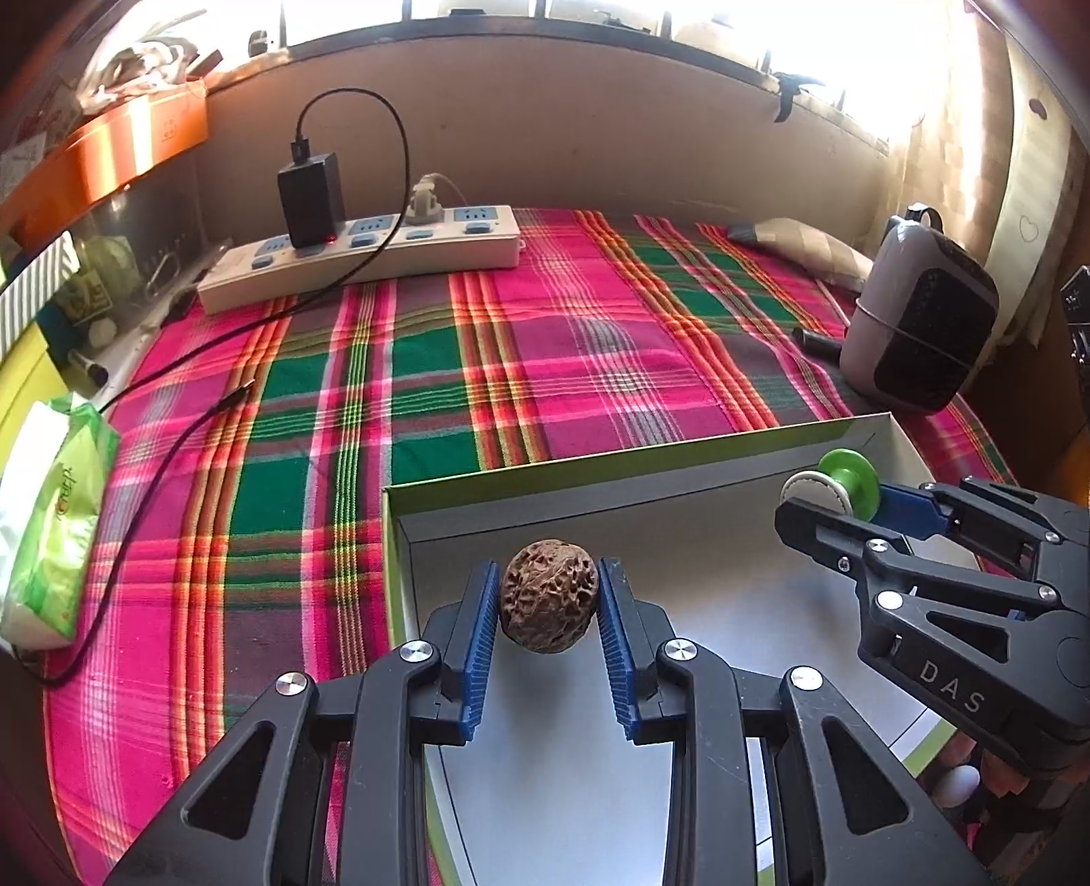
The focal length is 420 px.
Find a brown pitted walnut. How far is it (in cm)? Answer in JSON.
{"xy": [550, 583], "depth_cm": 10.4}
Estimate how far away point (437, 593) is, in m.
0.135
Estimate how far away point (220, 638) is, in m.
0.112
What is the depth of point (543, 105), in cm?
32.4
